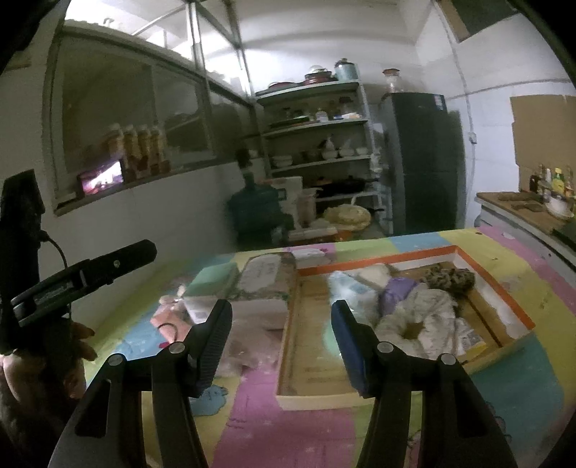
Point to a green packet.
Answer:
[329, 338]

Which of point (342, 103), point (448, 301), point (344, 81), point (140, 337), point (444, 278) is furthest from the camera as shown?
point (342, 103)

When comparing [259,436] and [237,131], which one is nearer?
[259,436]

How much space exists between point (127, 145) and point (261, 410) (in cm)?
68.8

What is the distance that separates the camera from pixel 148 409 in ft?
0.574

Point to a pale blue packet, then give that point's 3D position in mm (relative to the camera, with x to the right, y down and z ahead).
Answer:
(347, 286), at (77, 49, 255)

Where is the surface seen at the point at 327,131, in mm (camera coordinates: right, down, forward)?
(437, -1139, 1980)

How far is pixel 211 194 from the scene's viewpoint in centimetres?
96.8

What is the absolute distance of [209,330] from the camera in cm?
8.9

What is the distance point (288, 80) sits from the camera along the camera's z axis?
1898 millimetres

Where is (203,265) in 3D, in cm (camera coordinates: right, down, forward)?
(-20.8, 5.1, 55.3)

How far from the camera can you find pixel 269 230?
113.5 centimetres

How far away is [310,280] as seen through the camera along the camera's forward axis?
14.38 inches

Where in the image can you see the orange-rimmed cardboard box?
[518,317]

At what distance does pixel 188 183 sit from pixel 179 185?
0.212ft

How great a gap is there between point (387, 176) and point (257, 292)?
2.171m

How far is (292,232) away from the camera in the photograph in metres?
1.149

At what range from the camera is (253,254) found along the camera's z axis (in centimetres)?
54.9

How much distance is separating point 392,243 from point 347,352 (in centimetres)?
42.7
